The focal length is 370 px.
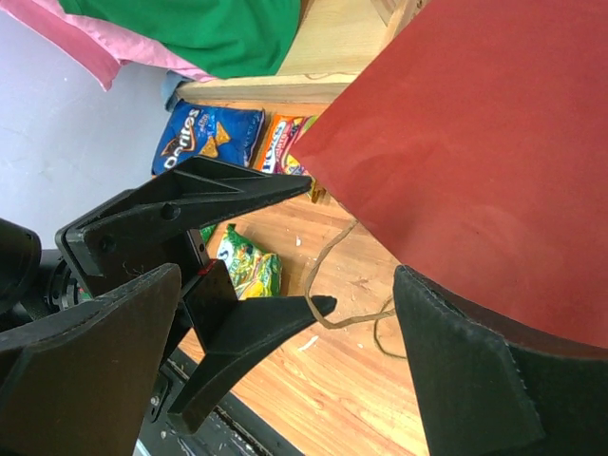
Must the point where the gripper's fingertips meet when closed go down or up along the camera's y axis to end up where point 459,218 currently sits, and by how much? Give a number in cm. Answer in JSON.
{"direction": "up", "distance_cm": 2.4}

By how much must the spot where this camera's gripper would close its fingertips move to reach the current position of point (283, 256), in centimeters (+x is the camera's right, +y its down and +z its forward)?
(-1.9, 2.3, 37.3)

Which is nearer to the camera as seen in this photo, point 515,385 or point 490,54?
point 515,385

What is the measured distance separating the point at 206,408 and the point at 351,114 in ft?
0.857

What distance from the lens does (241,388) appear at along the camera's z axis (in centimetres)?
49.6

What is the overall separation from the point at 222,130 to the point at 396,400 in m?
0.524

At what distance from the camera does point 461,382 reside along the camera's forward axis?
88 mm

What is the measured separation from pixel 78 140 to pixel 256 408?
2.102 ft

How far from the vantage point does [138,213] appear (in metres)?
0.170

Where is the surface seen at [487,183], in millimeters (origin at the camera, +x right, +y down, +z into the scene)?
(124, -28, 243)

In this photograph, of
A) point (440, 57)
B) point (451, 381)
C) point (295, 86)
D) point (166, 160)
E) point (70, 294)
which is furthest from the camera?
point (166, 160)

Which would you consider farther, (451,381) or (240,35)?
(240,35)

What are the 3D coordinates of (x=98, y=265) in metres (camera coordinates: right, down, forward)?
(-0.089, 0.018, 0.161)

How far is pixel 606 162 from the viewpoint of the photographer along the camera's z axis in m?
0.216

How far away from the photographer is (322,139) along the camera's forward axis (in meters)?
0.344

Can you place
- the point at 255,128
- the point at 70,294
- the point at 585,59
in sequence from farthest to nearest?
the point at 255,128 → the point at 585,59 → the point at 70,294

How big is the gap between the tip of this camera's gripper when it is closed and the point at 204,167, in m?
0.111

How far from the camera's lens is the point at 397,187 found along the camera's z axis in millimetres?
276

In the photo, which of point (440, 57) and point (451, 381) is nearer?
point (451, 381)

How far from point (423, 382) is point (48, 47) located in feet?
2.806

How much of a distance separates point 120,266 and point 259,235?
0.390 meters

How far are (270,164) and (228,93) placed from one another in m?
0.215

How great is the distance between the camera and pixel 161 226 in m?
0.179

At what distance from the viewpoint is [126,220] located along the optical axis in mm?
167

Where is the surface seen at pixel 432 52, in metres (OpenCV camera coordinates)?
(0.112, -0.147, 0.312)

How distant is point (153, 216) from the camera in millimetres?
175

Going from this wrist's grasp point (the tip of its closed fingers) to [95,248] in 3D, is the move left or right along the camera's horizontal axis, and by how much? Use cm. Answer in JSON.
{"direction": "left", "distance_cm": 8.2}
